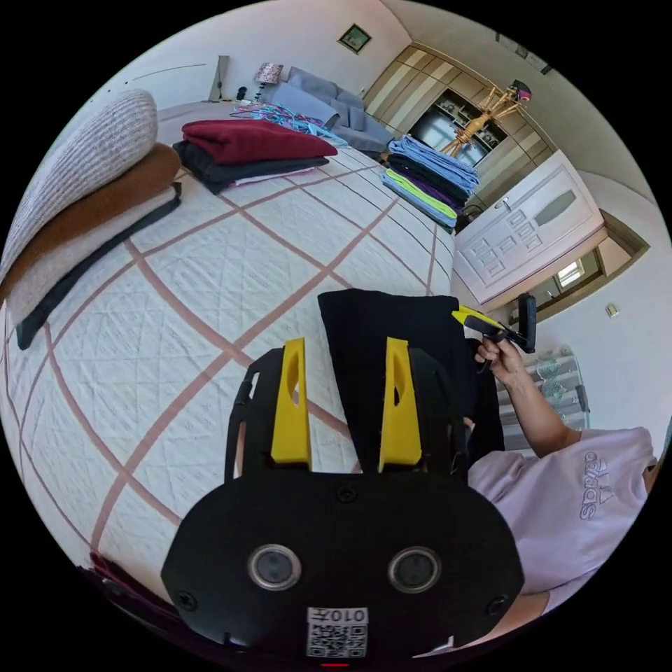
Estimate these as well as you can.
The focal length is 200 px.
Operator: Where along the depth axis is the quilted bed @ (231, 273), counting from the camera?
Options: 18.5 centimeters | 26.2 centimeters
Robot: 26.2 centimeters
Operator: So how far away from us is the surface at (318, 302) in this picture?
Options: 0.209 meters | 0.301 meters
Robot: 0.301 meters
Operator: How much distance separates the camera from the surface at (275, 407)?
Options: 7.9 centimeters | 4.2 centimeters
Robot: 7.9 centimeters
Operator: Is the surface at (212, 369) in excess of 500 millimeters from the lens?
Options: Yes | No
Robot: No
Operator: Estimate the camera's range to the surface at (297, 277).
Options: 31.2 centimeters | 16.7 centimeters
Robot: 31.2 centimeters
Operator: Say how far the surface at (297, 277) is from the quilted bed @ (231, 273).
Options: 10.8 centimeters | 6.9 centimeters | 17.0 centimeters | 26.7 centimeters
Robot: 10.8 centimeters
